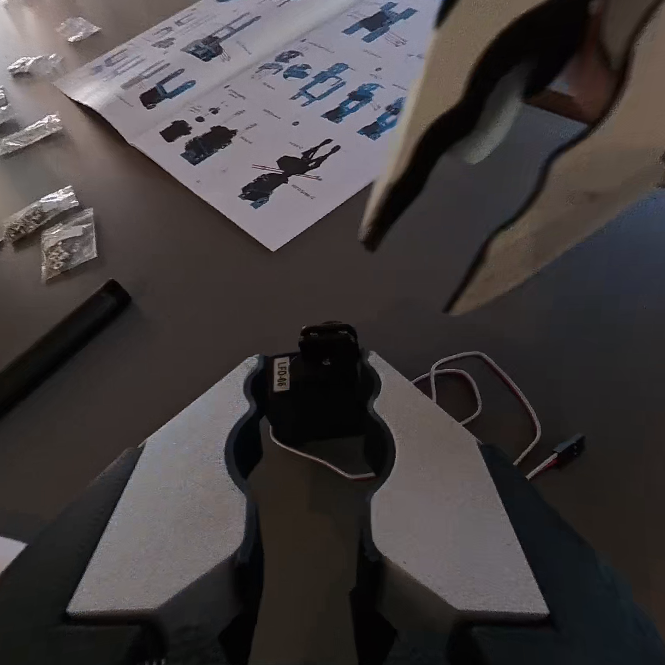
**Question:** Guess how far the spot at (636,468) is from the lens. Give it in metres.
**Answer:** 0.158

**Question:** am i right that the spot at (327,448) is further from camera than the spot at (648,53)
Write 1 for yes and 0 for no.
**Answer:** 1

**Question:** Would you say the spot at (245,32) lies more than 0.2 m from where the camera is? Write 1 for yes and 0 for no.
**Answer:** 1

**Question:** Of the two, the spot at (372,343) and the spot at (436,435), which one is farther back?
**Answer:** spot at (372,343)

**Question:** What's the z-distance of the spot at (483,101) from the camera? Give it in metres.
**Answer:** 0.156

